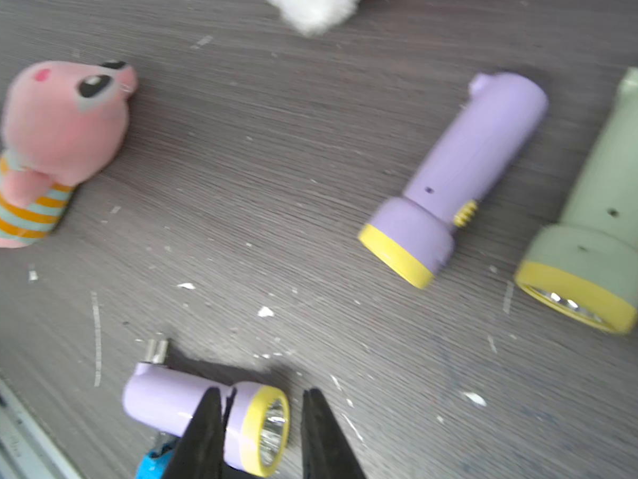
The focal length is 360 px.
Question: From the fingertips, how far forward (along the gripper axis) is the green torch? Report lengths in inches.
Answer: ~2.6 inches

Question: How far left or right, up or down, and forward or back must the fingertips move to reach the pink plush seen at (64, 111)? Report lengths in inches.
Answer: left: 6.8 inches, then up: 0.7 inches, then forward: 9.1 inches

Question: Is the green torch located at the right of the gripper, in this picture? (yes/no)
Answer: yes

Question: How much left-right adjustment before the fingers are lined up with the purple flashlight seen at (407, 232)? Report lengths in inches.
Answer: right: 2.9 inches

